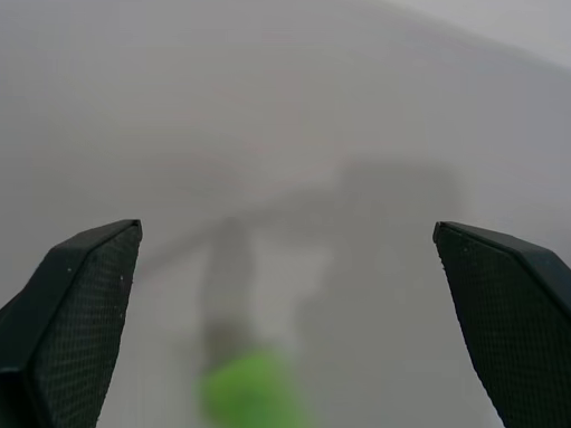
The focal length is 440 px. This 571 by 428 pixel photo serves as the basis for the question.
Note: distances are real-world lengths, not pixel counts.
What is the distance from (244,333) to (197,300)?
2.0 centimetres

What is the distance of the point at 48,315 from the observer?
2.41 inches

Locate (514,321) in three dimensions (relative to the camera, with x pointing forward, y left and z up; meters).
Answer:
(0.075, -0.038, -0.018)

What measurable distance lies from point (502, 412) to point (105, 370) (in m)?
0.071

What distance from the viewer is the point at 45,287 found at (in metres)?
0.065

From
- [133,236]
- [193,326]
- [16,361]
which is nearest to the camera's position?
[16,361]

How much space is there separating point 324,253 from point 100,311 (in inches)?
4.26

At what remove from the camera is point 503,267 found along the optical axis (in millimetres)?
78

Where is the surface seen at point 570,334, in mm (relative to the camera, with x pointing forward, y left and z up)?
(63, -40, -17)

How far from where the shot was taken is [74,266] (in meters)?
0.069

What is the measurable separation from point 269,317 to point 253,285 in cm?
1.4

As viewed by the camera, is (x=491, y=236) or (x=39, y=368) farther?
(x=491, y=236)

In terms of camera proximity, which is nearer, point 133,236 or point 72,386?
point 72,386

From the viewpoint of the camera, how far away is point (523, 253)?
0.251 feet

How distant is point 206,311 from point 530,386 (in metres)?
0.107

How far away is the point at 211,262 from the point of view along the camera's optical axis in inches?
6.54

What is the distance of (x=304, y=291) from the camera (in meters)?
0.166

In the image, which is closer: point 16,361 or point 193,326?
point 16,361

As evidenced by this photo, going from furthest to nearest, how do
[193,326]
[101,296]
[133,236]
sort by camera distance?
[193,326], [133,236], [101,296]

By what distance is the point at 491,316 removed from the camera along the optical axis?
8.3 centimetres

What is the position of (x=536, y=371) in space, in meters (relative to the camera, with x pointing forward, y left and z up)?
(0.070, -0.039, -0.024)

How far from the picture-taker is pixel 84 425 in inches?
2.75
